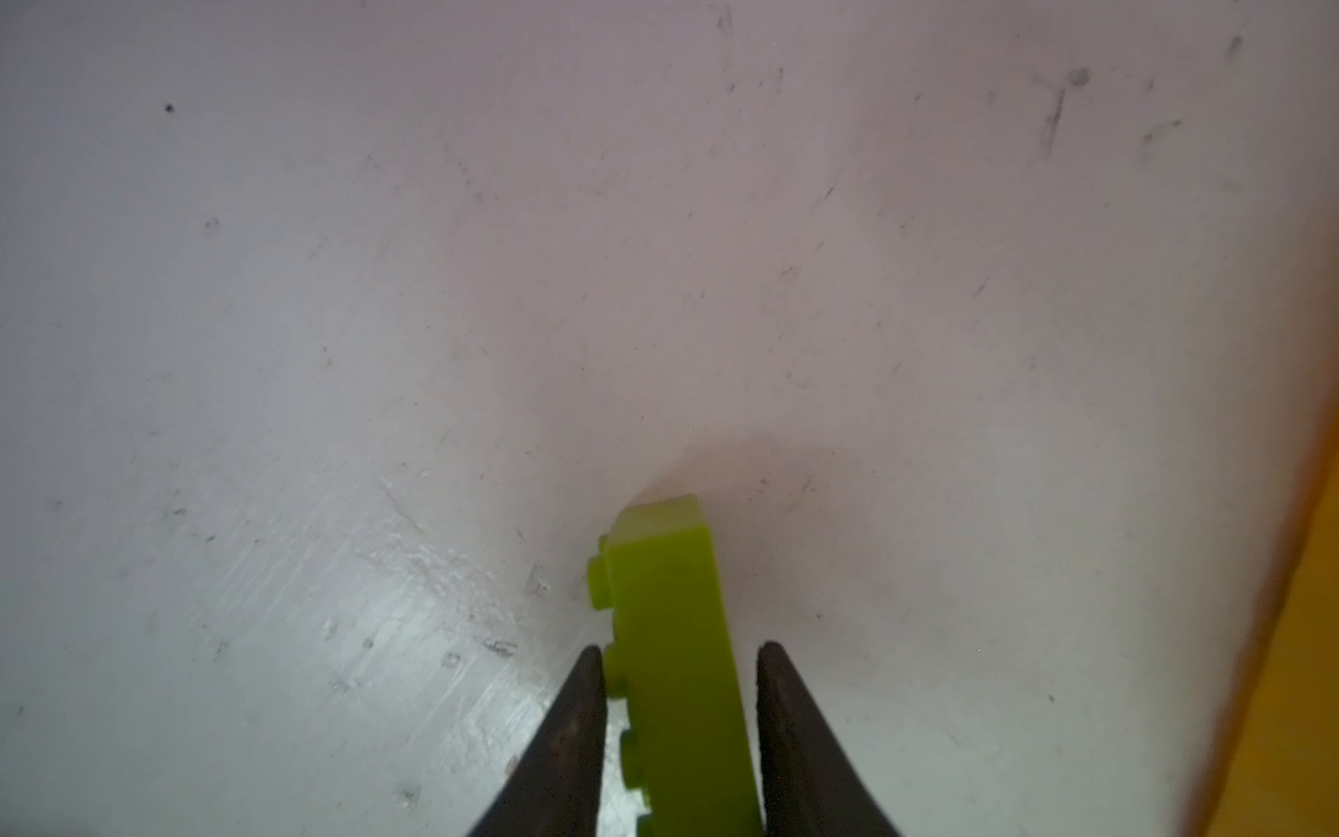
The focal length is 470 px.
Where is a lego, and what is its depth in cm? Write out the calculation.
Location: (685, 759)
Endpoints: (606, 687), (733, 664)
Apparent size = sqrt((733 - 606)^2 + (687 - 664)^2) = 129 px
Physical size ≈ 2.3 cm
Depth = focal length * physical size / apparent size = 470 * 2.3 / 129 = 8.4 cm
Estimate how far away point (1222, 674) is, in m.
0.119
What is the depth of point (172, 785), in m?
0.106
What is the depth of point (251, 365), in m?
0.107
